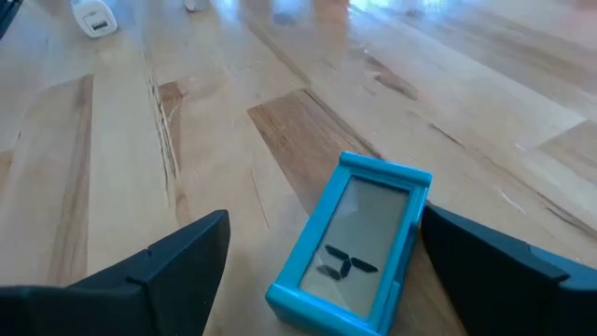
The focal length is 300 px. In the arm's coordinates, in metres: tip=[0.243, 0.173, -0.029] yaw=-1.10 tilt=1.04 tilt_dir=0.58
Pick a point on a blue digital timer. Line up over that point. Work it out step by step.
Blue digital timer: pixel (359, 245)
Spot straight below the gripper: (333, 219)
Offset right in the picture ≈ 0.008 m
Offset up in the picture ≈ -0.014 m
Picture right, in the arm's axes = (cos(yaw), sin(yaw)) = (cos(-1.10), sin(-1.10)) = (0.454, -0.891)
Picture up, in the arm's axes = (-sin(yaw), cos(yaw)) = (0.891, 0.454)
Move = offset right · picture right + offset up · picture up = 0.008 · (0.454, -0.891) + (-0.014) · (0.891, 0.454) = (-0.009, -0.013) m
Goal = tip + move = (0.243, 0.173) + (-0.009, -0.013) = (0.234, 0.160) m
Distance to move = √((-0.009)² + (-0.013)²) = 0.016 m
Already lined up (within 0.02 m)? 0.016 < 0.02, so yes
